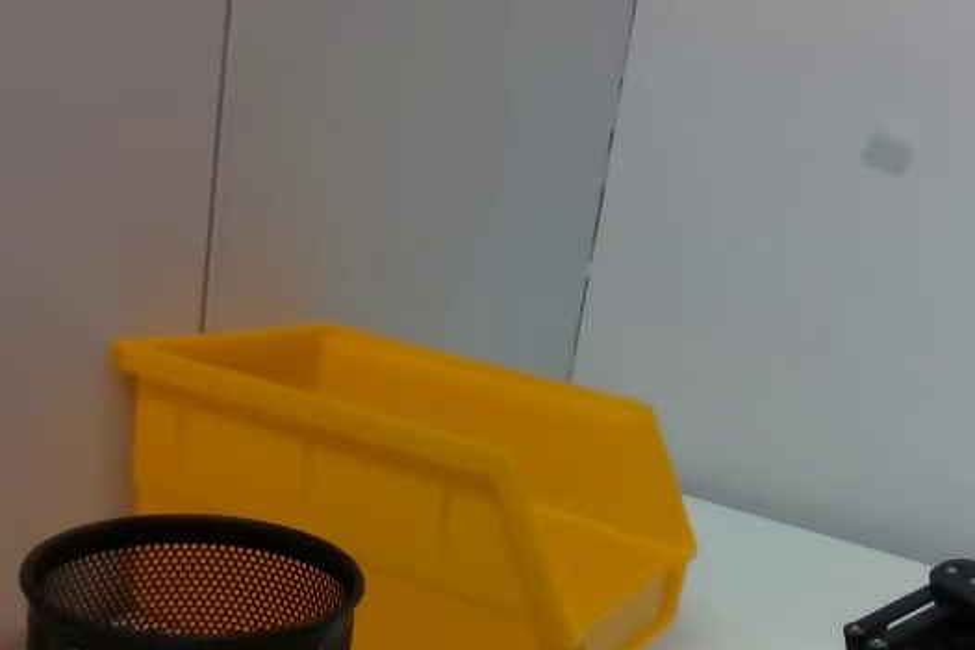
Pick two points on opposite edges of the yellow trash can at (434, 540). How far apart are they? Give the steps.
True span ≈ 23.9 cm
Edges: (133, 465), (679, 601)
Apparent span = √((679 − 133)² + (601 − 465)²) = 563 px
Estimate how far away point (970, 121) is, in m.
0.74
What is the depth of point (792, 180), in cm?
79.0
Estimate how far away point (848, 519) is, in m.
0.81
